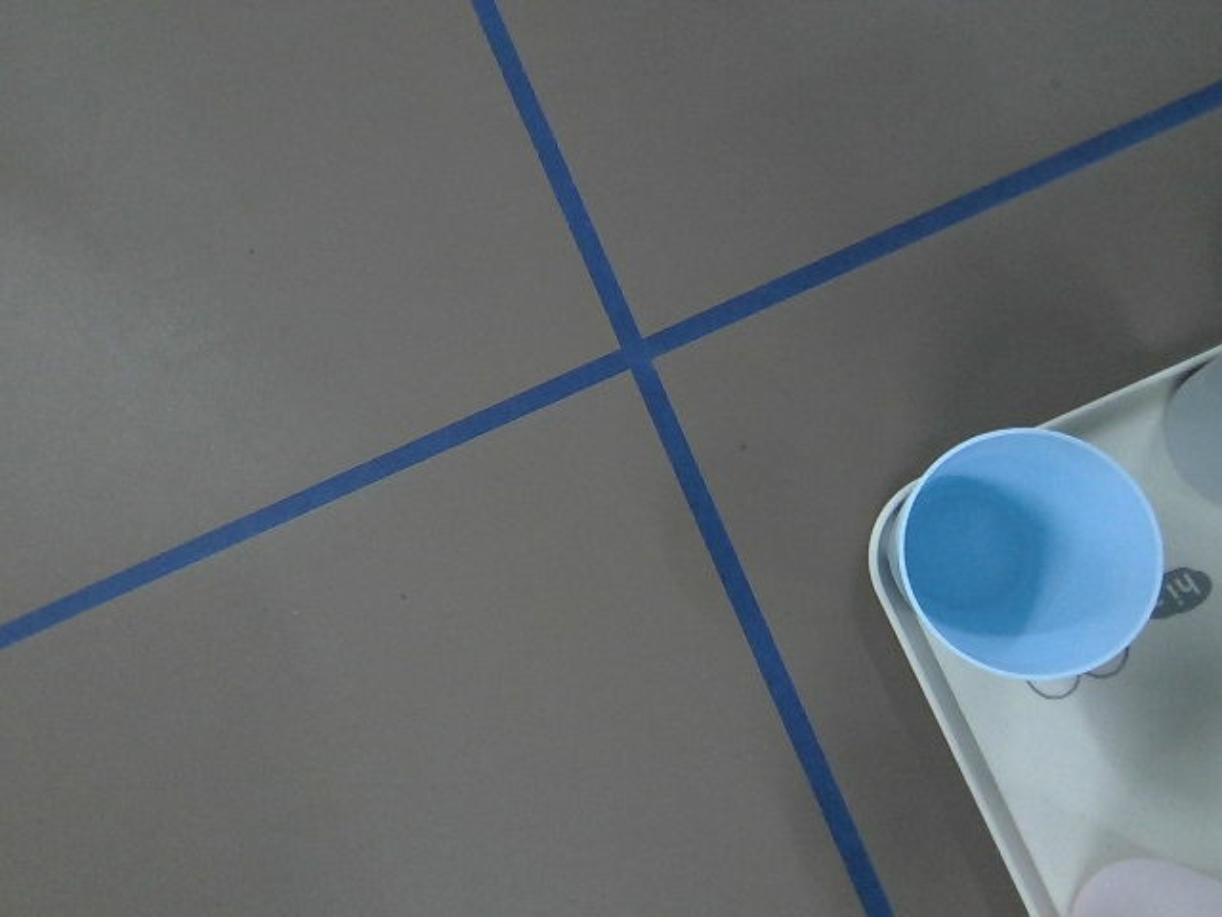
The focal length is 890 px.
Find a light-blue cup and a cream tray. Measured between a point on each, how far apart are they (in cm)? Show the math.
Light-blue cup: at (1028, 553), depth ≈ 33.7 cm
Cream tray: at (1049, 788), depth ≈ 33.9 cm
Gap across the image ≈ 9.0 cm
Depth gap = 33.9 - 33.7 = 0.2 cm
Distance = √(gap across the image² + depth gap²) = √(9.0² + 0.2²) = 9.0 cm
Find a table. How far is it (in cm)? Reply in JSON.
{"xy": [380, 287], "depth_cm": 40.0}
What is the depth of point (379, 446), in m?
0.393
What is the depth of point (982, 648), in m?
0.303
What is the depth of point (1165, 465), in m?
0.346
